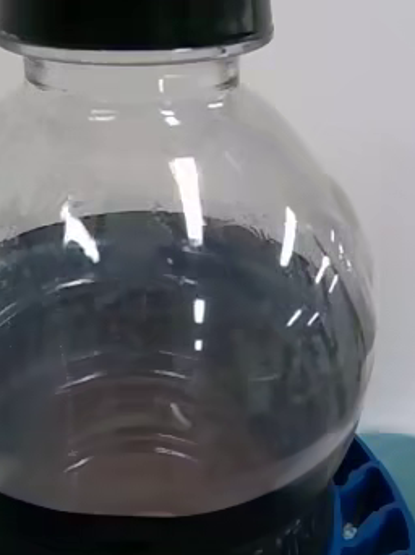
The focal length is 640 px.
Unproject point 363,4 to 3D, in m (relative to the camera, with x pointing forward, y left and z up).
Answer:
(0.393, -0.097, 0.170)

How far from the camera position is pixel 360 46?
0.396m

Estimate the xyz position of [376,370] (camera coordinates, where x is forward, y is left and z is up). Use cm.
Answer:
(48.4, -12.2, -6.7)

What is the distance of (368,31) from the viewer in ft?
1.303

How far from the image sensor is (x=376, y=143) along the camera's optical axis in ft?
1.374

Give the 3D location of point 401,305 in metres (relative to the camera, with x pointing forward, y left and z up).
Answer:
(0.473, -0.137, -0.019)

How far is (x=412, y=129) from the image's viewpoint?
42.6 cm

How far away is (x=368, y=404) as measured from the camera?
49.3 centimetres

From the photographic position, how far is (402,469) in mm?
506

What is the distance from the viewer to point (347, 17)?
0.390 metres

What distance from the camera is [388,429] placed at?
20.06 inches

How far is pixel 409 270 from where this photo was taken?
18.29 inches
